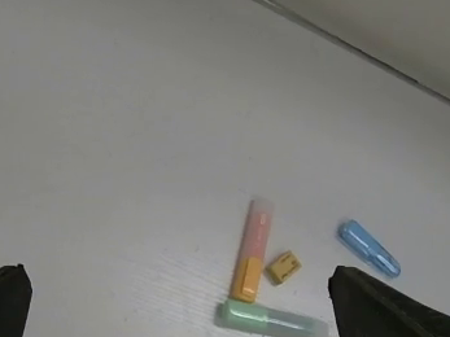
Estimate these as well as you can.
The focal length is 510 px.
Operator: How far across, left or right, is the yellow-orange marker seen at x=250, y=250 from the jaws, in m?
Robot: right by 0.060
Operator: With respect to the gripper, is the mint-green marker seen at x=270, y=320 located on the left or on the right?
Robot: right
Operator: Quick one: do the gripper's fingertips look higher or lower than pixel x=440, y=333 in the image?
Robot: higher
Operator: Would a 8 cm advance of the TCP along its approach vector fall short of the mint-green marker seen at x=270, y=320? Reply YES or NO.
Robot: YES
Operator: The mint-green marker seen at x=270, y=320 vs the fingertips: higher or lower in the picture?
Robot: lower
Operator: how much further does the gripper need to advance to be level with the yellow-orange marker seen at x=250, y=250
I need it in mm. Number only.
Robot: 227
